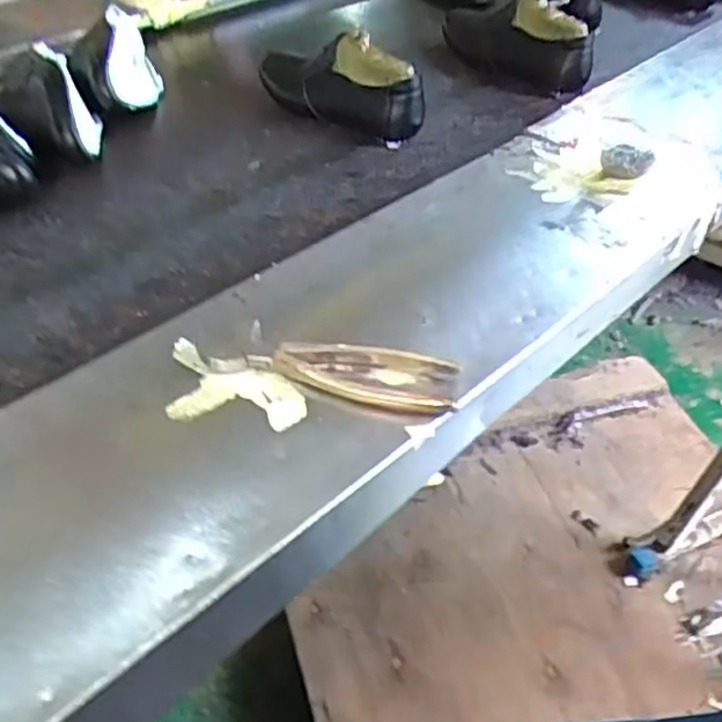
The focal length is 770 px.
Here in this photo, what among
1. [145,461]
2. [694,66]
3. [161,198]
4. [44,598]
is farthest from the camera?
[694,66]

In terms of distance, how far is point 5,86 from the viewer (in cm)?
92.5

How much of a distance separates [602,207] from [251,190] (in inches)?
14.33

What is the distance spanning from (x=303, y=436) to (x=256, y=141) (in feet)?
1.692

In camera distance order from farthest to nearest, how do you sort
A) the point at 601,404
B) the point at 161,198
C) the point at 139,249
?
the point at 601,404 > the point at 161,198 > the point at 139,249

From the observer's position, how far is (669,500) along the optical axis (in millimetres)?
1190

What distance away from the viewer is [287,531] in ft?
1.483

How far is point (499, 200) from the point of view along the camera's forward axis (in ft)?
2.440

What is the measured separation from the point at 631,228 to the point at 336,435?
36.5 cm

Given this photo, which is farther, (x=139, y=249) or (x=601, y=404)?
(x=601, y=404)

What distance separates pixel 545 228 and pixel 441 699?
0.617 m

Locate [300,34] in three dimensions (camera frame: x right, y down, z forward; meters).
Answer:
(-0.105, -0.566, 1.329)

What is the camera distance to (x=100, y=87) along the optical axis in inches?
35.31

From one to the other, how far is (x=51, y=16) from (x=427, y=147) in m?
0.624

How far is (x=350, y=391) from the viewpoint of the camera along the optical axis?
0.528 metres

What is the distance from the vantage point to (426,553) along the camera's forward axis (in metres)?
1.121

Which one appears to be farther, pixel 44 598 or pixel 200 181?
pixel 200 181

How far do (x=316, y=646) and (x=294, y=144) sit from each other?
2.113ft

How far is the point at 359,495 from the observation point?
47.7 cm

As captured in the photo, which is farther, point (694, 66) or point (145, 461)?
point (694, 66)

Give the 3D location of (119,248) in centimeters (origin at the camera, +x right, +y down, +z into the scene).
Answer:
(-23.4, -10.9, 74.5)

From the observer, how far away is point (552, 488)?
122.7 cm

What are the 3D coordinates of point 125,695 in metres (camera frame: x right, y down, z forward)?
(-0.122, 0.173, 0.397)
